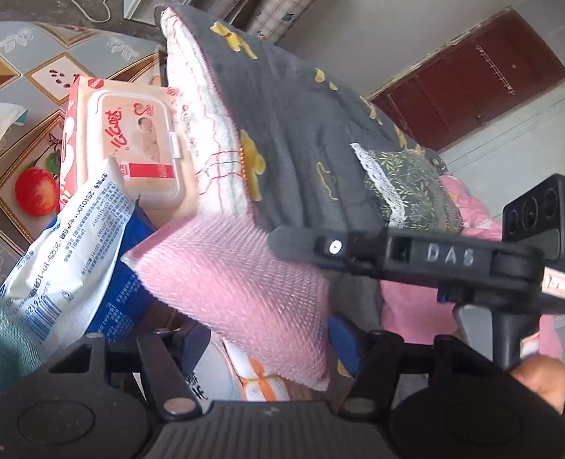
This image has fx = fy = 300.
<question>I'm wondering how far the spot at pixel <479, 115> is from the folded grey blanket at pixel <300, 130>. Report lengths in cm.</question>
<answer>224.6 cm</answer>
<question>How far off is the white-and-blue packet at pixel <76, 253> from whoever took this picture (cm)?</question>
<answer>13.6 cm</answer>
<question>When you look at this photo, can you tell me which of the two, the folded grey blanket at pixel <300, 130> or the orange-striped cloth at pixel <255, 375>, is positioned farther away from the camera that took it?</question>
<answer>the folded grey blanket</answer>
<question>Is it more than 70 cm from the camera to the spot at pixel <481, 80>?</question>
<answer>yes</answer>
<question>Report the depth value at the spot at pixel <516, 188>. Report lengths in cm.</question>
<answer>175.9 cm</answer>
